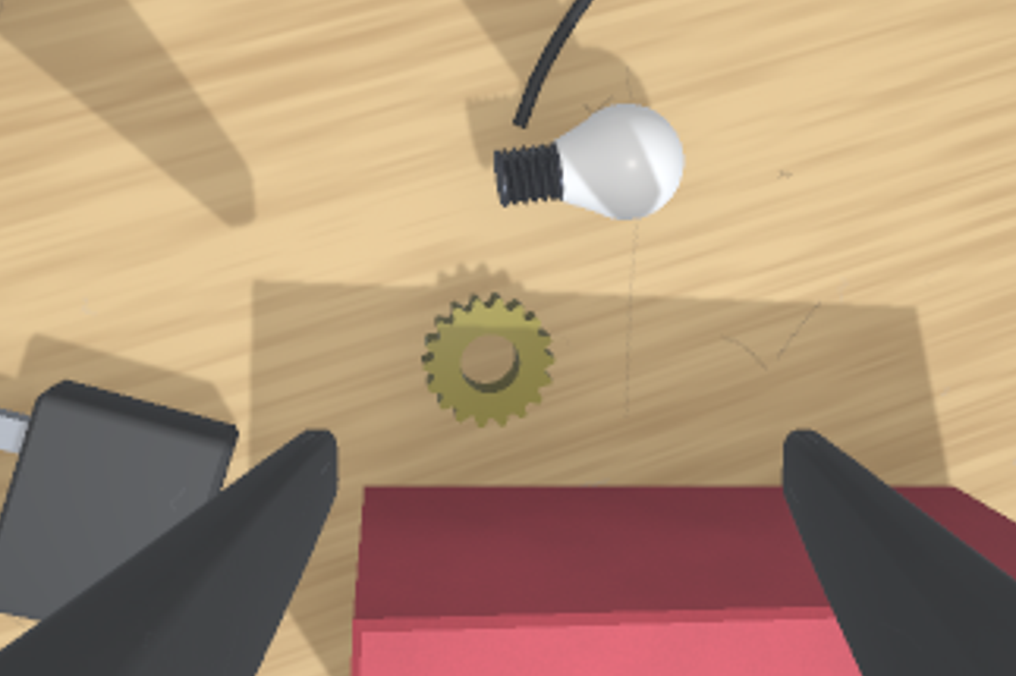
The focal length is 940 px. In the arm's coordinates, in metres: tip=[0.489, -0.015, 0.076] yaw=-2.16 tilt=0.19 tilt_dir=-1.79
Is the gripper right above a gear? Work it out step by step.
Gear: pixel (511, 382)
Where the gripper would land: (519, 386)
Gap right in the image ~ -0.002 m
Gap up in the image ~ 0.001 m
Image right, in the arm's axes = (cos(yaw), sin(yaw)) = (cos(-2.16), sin(-2.16)) = (-0.556, -0.831)
Image up, in the arm's axes = (-sin(yaw), cos(yaw)) = (0.831, -0.556)
Move = gap right * image right + gap up * image up = -0.002 * (-0.556, -0.831) + 0.001 * (0.831, -0.556) = (0.002, 0.001) m
New position = tip + move = (0.489, -0.015) + (0.002, 0.001) = (0.491, -0.014) m
Distance to move = sqrt(0.002**2 + 0.001**2) = 0.002 m
Lined up (within 0.02 m)? 0.002 < 0.02, so yes
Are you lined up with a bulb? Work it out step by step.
Bulb: pixel (599, 165)
Where the gripper would land: (519, 386)
Gap right in the image ~ 0.014 m
Gap up in the image ~ 0.046 m
Image right, in the arm's axes = (cos(yaw), sin(yaw)) = (cos(-2.16), sin(-2.16)) = (-0.556, -0.831)
Image up, in the arm's axes = (-sin(yaw), cos(yaw)) = (0.831, -0.556)
Move = gap right * image right + gap up * image up = 0.014 * (-0.556, -0.831) + 0.046 * (0.831, -0.556) = (0.030, -0.037) m
New position = tip + move = (0.489, -0.015) + (0.030, -0.037) = (0.519, -0.052) m
Distance to move = sqrt(0.030**2 + (-0.037)**2) = 0.048 m
Lined up (within 0.02 m)? 0.048 >= 0.02, so no
